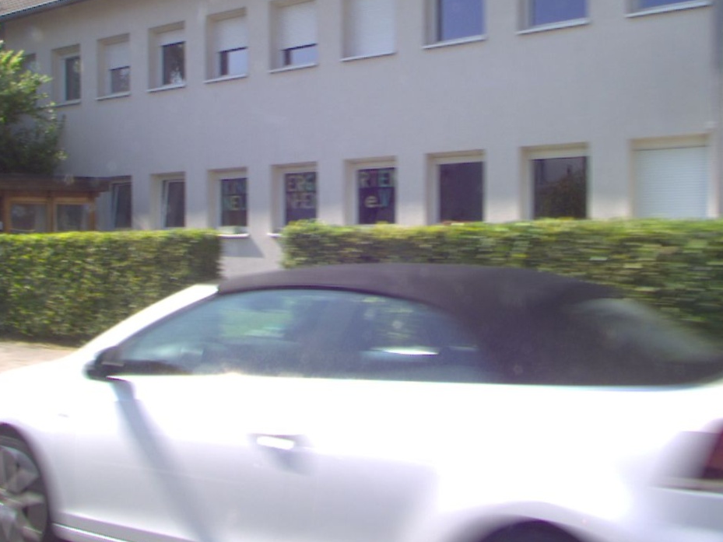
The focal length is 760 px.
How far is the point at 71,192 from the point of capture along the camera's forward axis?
48.3 ft

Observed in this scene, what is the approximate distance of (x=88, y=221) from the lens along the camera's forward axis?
56.9 ft

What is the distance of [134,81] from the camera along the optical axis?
54.0 ft

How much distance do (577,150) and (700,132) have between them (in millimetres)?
1807

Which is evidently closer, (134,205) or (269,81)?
(269,81)

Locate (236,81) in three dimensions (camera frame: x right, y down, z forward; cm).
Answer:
(-247, -361, 1492)

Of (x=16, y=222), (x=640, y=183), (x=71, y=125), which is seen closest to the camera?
(x=640, y=183)

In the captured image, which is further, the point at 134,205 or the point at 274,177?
the point at 134,205

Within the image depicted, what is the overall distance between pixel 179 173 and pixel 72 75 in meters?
4.89

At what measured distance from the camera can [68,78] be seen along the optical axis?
18.1m

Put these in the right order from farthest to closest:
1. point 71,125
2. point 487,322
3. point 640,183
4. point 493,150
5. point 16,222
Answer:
point 71,125 > point 16,222 > point 493,150 > point 640,183 > point 487,322

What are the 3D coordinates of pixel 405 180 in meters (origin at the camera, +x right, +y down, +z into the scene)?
(0.76, -1.51, 13.06)

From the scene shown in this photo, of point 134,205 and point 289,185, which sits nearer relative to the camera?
point 289,185

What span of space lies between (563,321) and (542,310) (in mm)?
72

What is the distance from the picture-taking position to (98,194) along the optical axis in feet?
50.2

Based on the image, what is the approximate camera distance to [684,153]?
11.0 m

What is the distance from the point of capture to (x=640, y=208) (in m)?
11.3

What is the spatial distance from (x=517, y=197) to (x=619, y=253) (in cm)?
577

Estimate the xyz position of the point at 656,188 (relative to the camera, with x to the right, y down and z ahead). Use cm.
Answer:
(430, -116, 1123)

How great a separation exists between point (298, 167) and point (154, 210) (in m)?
3.80

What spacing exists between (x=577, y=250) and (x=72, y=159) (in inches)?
553

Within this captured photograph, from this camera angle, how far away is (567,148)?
11.8 metres

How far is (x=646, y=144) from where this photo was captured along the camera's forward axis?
36.9 feet
